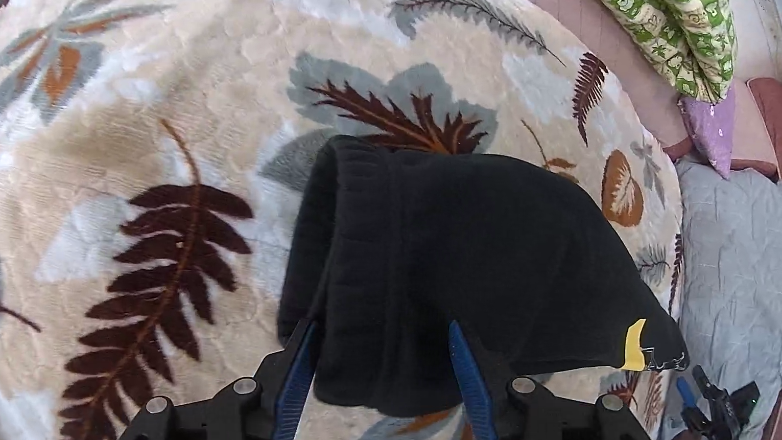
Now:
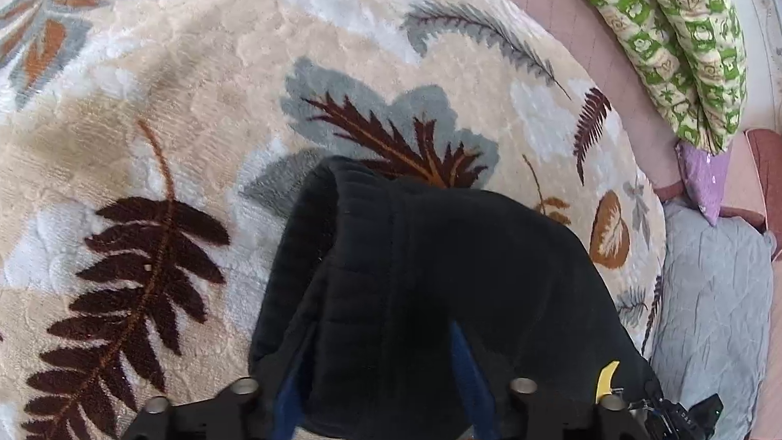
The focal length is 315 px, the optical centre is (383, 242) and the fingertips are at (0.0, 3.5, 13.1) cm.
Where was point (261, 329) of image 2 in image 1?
[286, 295]
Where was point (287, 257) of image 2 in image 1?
[305, 228]
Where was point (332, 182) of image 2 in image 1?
[335, 161]
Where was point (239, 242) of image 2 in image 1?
[261, 215]
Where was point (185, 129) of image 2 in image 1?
[204, 123]
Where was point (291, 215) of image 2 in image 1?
[307, 188]
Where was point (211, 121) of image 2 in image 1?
[227, 115]
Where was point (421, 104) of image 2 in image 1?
[417, 81]
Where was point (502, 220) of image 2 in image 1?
[503, 183]
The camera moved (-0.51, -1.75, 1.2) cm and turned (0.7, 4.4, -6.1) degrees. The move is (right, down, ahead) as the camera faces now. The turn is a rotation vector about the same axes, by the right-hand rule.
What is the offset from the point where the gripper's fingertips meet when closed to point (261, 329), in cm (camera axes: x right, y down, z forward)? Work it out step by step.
Same point in image 1: (286, 295)
Lens distortion: too large to triangulate
Estimated depth: about 12.1 cm
Right of the camera: about -5.1 cm
Down from the camera: about 3.6 cm
From the fingertips = (right, down, depth) - fingertips = (-5.1, 3.6, 12.1) - (0.0, 3.5, 13.1) = (-5.1, 0.1, -1.0) cm
Would the fingertips close on that exact spot? no
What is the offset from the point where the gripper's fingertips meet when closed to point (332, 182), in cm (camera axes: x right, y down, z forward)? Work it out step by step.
Same point in image 1: (335, 161)
Lens distortion: too large to triangulate
Estimated depth: about 12.7 cm
Right of the camera = (x - centre x) * depth / focal length = (332 - 383) * 12.7 / 315 = -2.1 cm
Down from the camera = (y - centre y) * depth / focal length = (182 - 242) * 12.7 / 315 = -2.4 cm
From the fingertips = (right, down, depth) - fingertips = (-2.1, -2.4, 12.7) - (0.0, 3.5, 13.1) = (-2.1, -5.9, -0.4) cm
Would the fingertips close on that exact spot? no
